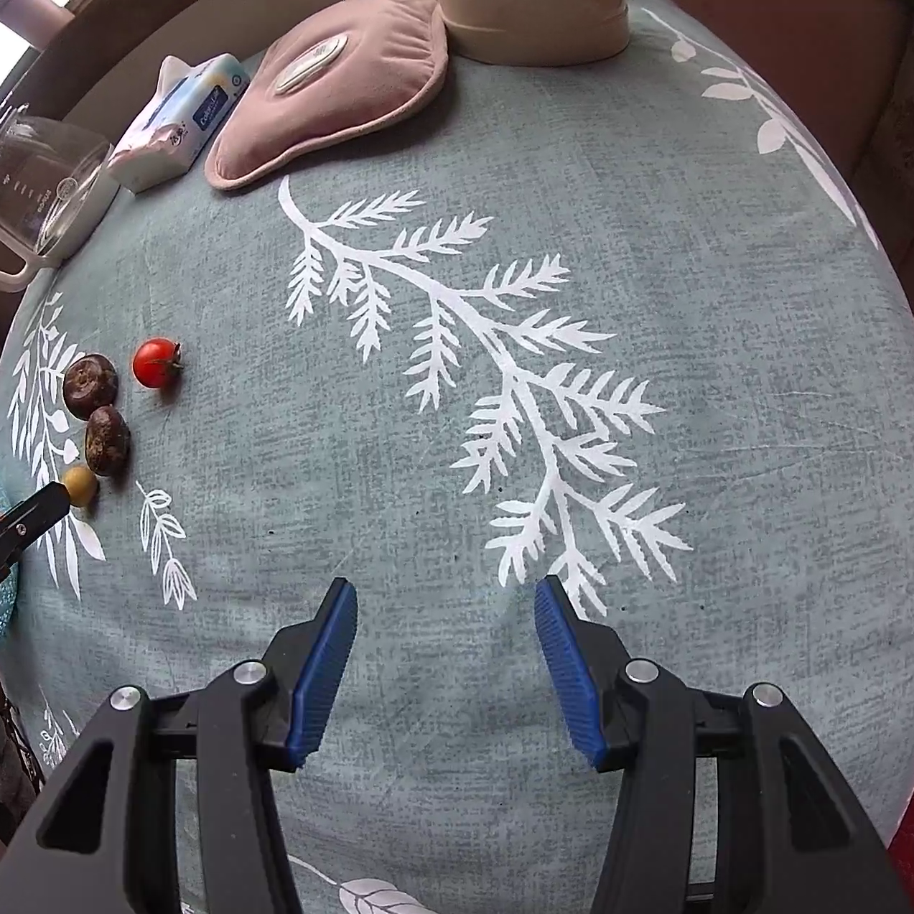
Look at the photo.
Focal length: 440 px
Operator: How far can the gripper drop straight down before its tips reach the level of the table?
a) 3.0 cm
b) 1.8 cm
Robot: b) 1.8 cm
